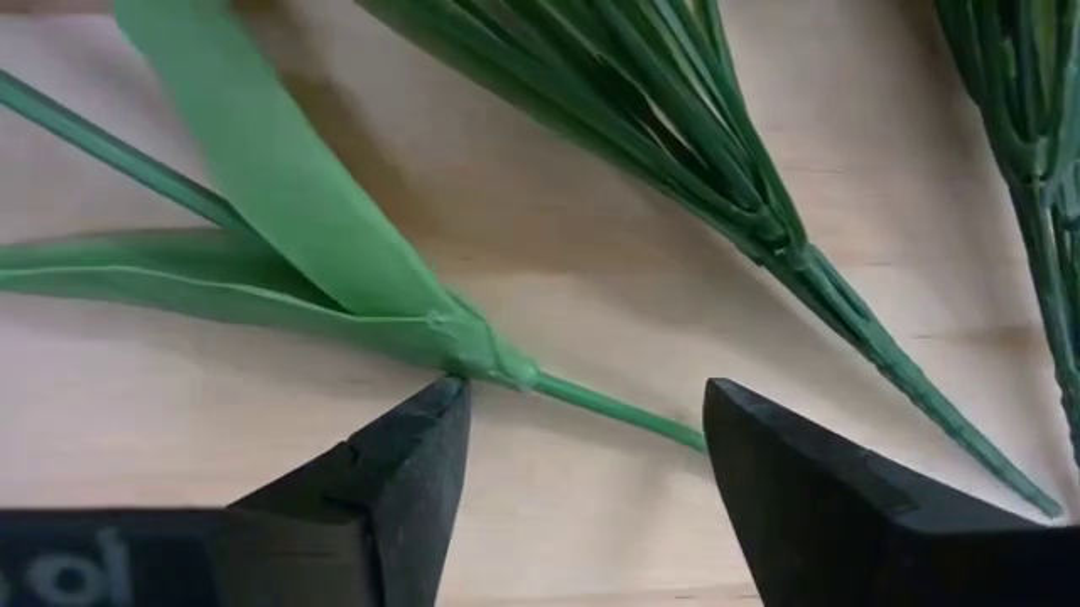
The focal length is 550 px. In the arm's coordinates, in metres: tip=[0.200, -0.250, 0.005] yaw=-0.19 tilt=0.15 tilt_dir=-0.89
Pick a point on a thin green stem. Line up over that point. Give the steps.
Thin green stem: at (616, 413)
Going straight down, the gripper lands at: (589, 389)
Error right in the picture ≈ 0.006 m
Error up in the picture ≈ -0.007 m
Picture right, in the arm's axes = (cos(yaw), sin(yaw)) = (cos(-0.19), sin(-0.19)) = (0.982, -0.189)
Picture up, in the arm's axes = (-sin(yaw), cos(yaw)) = (0.189, 0.982)
Move = error right × picture right + error up × picture up = 0.006 × (0.982, -0.189) + (-0.007) × (0.189, 0.982) = (0.005, -0.008) m
Target = tip + move = (0.200, -0.250) + (0.005, -0.008) = (0.205, -0.258) m
Distance to move = √(0.005² + (-0.008)²) = 0.009 m
Lined up already (within 0.02 m)? 0.009 < 0.02, so yes
